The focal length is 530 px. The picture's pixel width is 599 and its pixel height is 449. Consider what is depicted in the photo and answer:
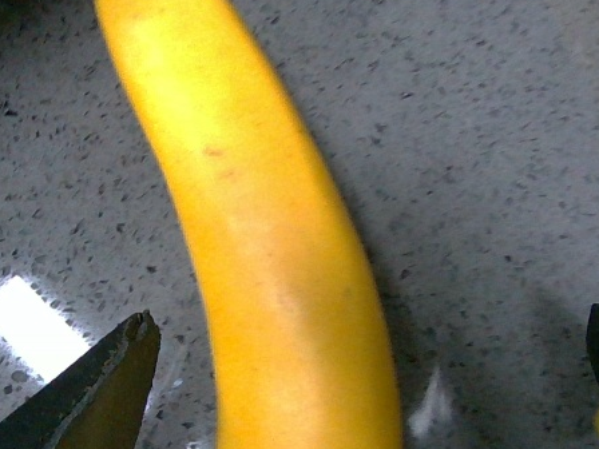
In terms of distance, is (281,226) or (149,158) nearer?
(281,226)

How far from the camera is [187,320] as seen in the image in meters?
0.135

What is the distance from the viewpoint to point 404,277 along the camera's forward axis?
5.57 inches

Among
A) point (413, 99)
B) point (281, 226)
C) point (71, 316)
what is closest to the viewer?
point (281, 226)

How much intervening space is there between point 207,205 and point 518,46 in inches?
4.48

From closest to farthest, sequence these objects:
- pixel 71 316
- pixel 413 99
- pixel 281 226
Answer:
pixel 281 226 → pixel 71 316 → pixel 413 99

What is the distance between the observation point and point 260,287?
105mm

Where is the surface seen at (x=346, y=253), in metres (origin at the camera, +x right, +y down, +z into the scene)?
(0.010, 0.006, 0.115)

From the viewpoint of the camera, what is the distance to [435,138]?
0.153 m

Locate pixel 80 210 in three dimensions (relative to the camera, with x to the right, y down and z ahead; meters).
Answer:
(-0.058, -0.004, 0.141)

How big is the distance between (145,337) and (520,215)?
106mm

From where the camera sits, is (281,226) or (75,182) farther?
(75,182)

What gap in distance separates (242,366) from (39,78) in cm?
10.5

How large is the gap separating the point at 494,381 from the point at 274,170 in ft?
0.255

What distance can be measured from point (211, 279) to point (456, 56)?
0.343 ft

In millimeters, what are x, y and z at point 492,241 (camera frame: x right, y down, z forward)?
(53, 5, 146)

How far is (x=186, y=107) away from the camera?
117 millimetres

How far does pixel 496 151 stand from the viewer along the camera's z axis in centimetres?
15.3

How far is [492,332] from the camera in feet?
0.455

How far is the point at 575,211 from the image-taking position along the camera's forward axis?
0.487ft

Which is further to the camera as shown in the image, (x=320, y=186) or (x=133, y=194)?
(x=133, y=194)

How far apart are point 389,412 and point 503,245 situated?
6.1cm

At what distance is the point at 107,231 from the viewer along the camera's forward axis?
0.140 metres
